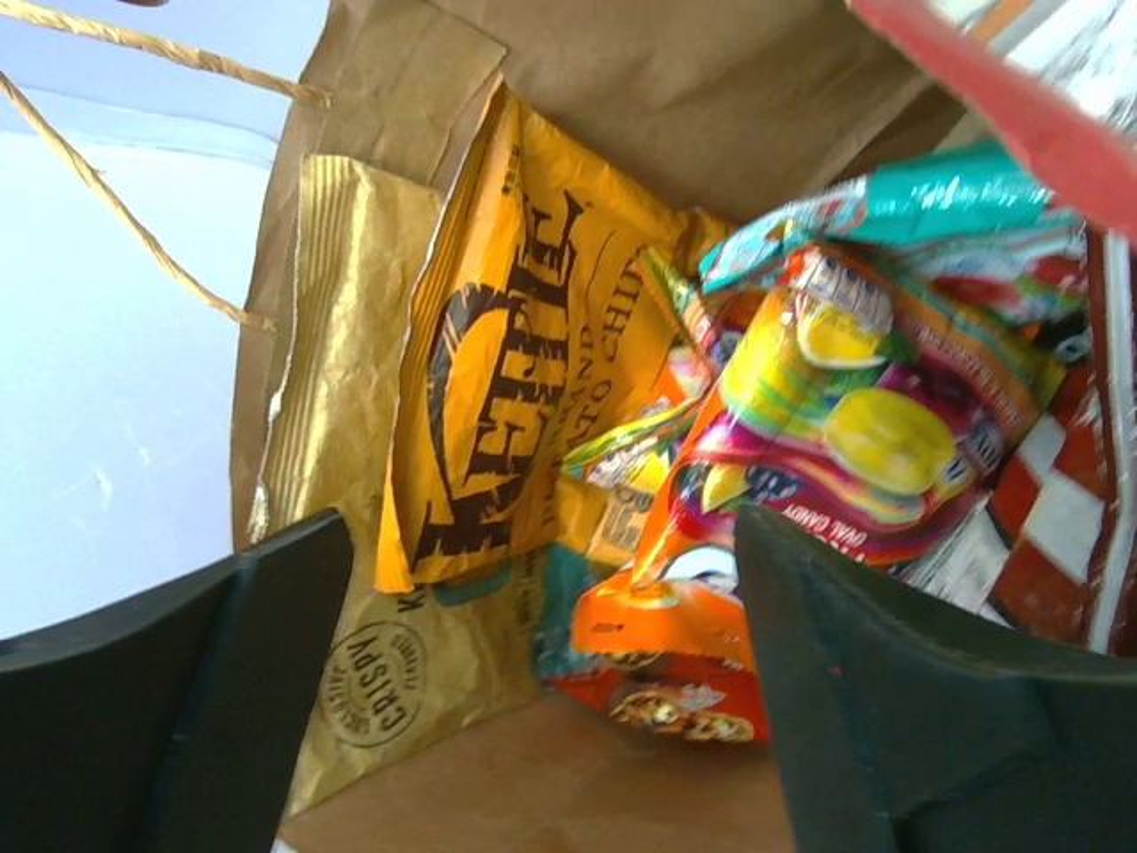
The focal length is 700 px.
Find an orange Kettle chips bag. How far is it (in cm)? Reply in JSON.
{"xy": [539, 345], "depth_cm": 25.8}
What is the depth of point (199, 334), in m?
0.398
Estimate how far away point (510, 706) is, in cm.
29.6
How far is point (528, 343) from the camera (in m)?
0.252
